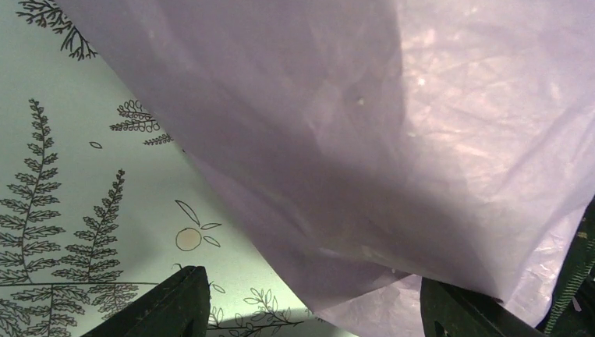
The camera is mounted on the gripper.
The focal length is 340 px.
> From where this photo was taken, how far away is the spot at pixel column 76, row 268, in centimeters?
The camera is separated from the spot at pixel column 76, row 268 by 9.7 centimeters.
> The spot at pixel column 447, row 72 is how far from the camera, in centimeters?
The spot at pixel column 447, row 72 is at a depth of 7.9 centimeters.
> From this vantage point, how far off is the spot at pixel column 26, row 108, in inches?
Looking through the camera, the spot at pixel column 26, row 108 is about 3.6 inches away.
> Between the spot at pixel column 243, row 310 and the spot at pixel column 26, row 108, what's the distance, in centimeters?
The real-world distance between the spot at pixel column 243, row 310 and the spot at pixel column 26, row 108 is approximately 9.3 centimeters.
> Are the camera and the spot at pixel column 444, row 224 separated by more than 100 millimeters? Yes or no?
No.
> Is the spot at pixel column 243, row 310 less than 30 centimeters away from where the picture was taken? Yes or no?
Yes.
